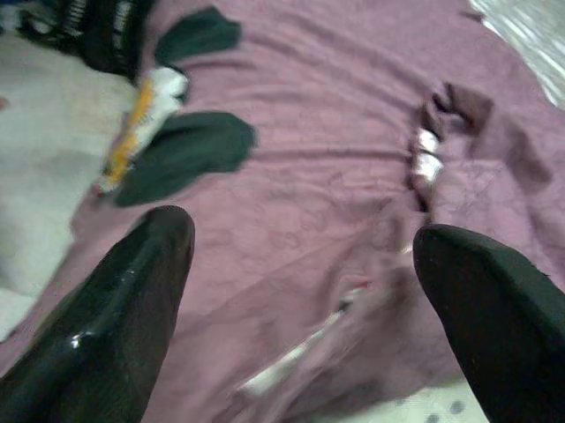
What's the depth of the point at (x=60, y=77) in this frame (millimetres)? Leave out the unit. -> 867
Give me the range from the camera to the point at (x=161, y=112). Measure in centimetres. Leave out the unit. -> 27.8
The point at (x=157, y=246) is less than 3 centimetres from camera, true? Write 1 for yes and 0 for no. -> 0
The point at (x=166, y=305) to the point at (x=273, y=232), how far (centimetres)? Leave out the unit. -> 11.2
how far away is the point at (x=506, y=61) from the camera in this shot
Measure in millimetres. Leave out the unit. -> 443
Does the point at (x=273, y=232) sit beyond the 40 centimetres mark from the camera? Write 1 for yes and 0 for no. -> 0
